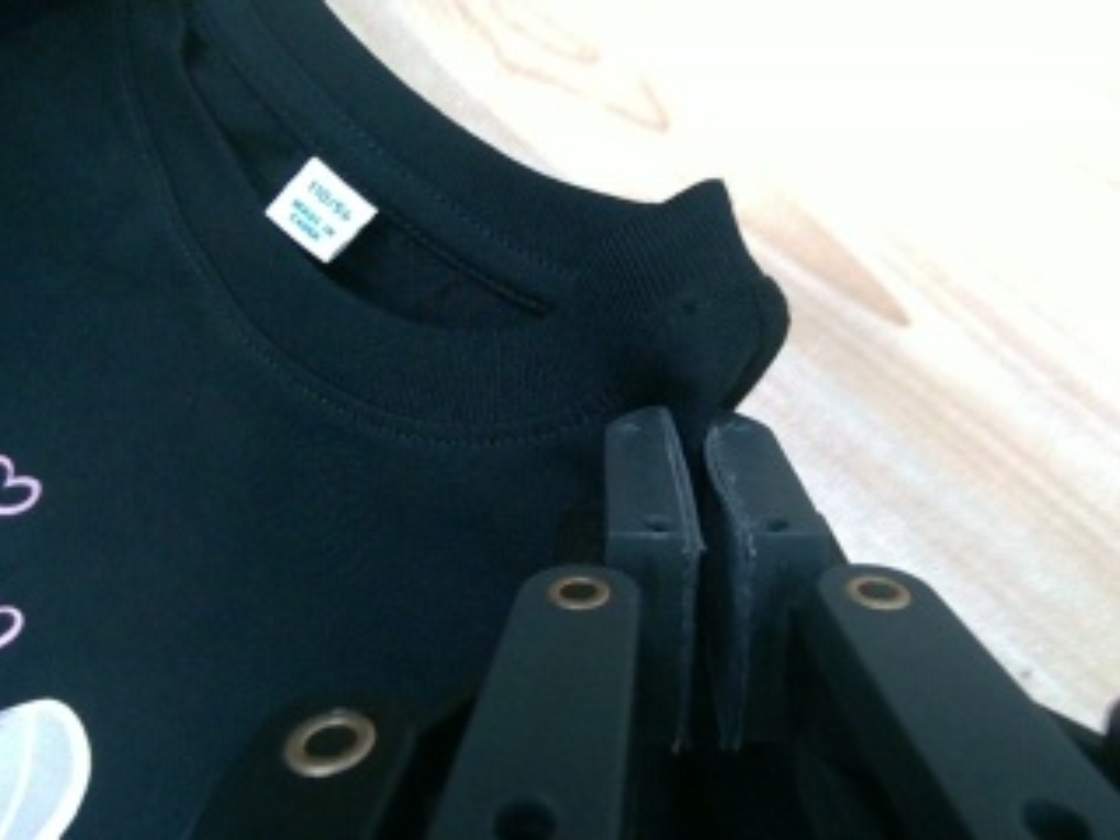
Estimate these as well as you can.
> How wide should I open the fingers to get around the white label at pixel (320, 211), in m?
0.014
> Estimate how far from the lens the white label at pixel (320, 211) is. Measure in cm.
12.5
